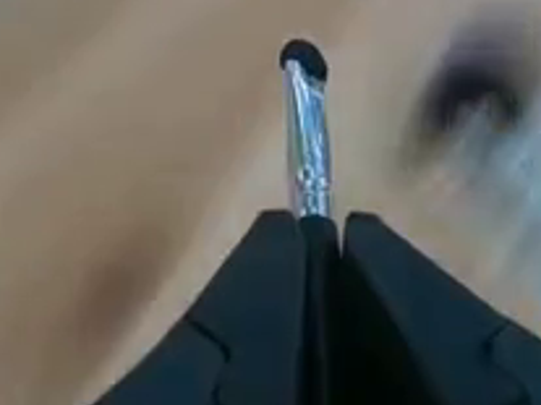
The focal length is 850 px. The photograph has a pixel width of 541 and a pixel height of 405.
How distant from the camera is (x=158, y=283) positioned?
0.151m

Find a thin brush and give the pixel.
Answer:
(301, 131)

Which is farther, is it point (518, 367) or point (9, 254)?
point (9, 254)

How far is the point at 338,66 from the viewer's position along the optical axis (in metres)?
0.190

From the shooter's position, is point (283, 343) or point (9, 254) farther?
point (9, 254)

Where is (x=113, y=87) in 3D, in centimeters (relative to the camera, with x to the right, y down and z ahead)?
(-3.4, -2.5, 18.1)

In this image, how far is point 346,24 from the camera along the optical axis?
7.84 inches

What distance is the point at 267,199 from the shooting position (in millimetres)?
164

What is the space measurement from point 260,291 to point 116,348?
2.61 inches

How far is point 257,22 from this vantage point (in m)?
0.198

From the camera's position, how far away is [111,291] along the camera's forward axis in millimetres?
149

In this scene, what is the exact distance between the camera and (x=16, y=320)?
144 mm

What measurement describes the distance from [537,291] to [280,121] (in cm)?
6.0

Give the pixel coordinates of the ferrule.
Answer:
(309, 194)

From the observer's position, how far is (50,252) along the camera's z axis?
0.154m

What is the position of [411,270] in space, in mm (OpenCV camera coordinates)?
(14, 7, 89)

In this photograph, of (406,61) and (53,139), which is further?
(406,61)

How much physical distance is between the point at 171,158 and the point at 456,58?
7.1cm

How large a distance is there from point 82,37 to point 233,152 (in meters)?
0.049
